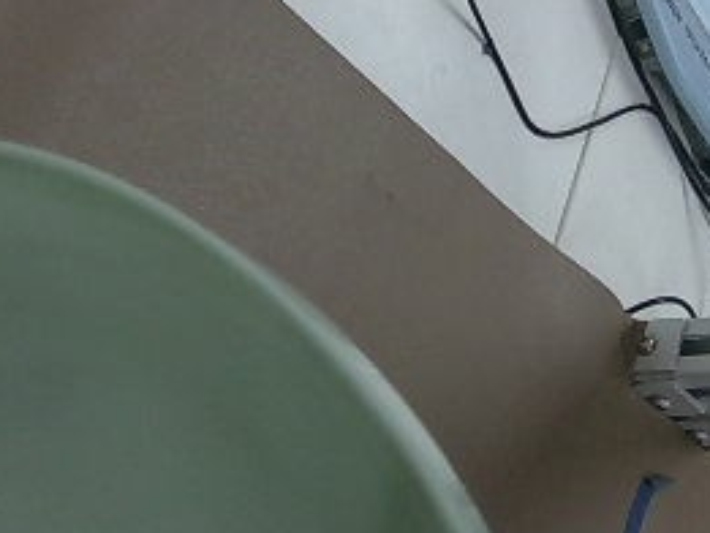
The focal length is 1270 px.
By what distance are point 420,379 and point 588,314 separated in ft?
0.351

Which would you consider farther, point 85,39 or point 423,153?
point 423,153

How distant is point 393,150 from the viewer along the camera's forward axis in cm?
48.0

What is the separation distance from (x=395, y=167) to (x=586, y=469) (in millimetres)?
158

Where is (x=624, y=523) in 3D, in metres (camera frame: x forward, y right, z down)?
(0.549, 0.116, 0.110)

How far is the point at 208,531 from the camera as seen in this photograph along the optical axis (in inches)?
7.24

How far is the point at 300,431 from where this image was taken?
0.167 meters

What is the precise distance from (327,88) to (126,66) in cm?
8.4

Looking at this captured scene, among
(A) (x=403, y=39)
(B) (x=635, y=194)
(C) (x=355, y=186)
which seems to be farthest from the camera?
(B) (x=635, y=194)

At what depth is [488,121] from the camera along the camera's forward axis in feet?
2.231

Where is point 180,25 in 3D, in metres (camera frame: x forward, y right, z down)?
(0.420, -0.058, -0.080)

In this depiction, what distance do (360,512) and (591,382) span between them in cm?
39.6

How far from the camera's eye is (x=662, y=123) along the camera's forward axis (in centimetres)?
79.0

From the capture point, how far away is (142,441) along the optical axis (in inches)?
7.43

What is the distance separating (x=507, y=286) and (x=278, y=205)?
0.120 meters

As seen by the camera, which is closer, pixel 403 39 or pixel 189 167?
pixel 189 167

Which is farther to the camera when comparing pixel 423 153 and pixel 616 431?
pixel 616 431

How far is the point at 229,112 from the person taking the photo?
0.430 metres

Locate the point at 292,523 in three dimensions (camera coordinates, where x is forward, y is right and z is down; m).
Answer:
(0.174, -0.008, 0.034)

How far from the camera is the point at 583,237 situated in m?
0.724

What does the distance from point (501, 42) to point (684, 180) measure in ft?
0.590

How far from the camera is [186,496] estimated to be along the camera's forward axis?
18.6 centimetres

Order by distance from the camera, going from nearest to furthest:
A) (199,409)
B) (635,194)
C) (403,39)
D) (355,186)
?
(199,409)
(355,186)
(403,39)
(635,194)
